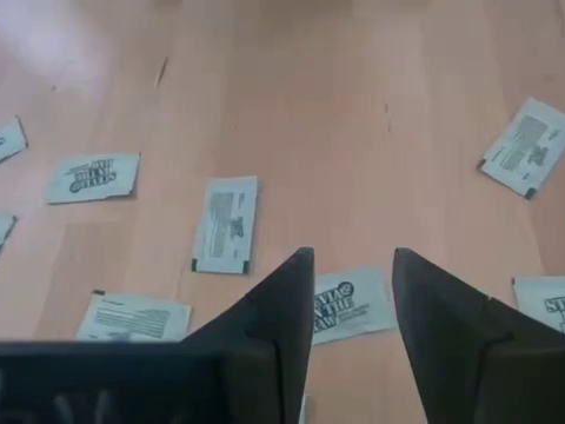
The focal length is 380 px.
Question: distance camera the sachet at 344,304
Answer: 8.0 inches

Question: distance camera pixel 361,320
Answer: 7.8 inches

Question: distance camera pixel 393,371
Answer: 7.3 inches

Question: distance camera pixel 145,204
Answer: 10.0 inches

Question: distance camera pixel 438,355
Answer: 2.9 inches

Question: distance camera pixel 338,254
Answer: 8.5 inches

